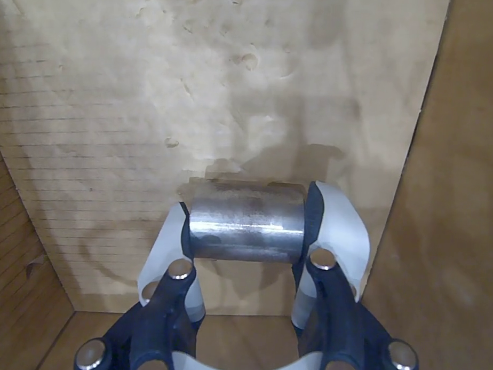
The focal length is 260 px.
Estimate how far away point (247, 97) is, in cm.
12.0
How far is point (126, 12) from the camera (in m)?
0.103
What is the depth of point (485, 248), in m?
0.089
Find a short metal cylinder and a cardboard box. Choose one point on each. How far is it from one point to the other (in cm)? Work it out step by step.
Short metal cylinder: pixel (245, 228), depth ≈ 10.8 cm
Cardboard box: pixel (191, 44), depth ≈ 10.9 cm
Offset across the image ≈ 8.3 cm
Depth offset = 10.9 - 10.8 = 0.1 cm
Total distance = sqrt(offset across the image^2 + depth offset^2) = sqrt(8.3^2 + 0.1^2) = 8.3 cm
